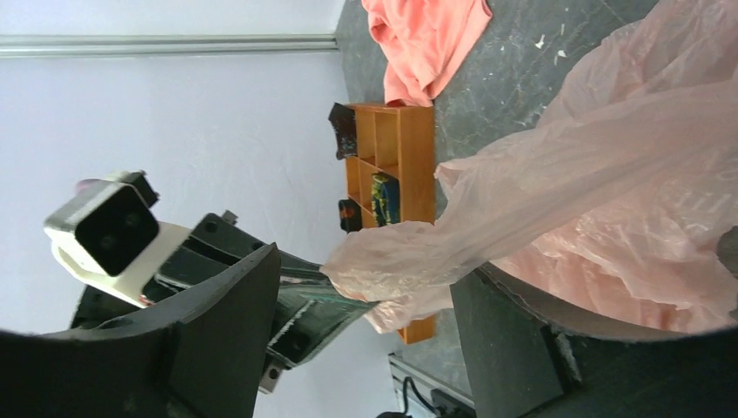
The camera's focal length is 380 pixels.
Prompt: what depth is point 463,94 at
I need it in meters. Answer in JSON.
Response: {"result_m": 0.41}

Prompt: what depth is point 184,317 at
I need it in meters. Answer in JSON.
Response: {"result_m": 0.08}

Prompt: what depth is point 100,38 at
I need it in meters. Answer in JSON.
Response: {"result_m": 0.73}

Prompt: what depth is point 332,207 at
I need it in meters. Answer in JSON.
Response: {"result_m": 0.83}

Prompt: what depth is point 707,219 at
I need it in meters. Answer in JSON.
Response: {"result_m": 0.17}

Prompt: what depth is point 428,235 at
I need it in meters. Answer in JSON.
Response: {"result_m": 0.14}

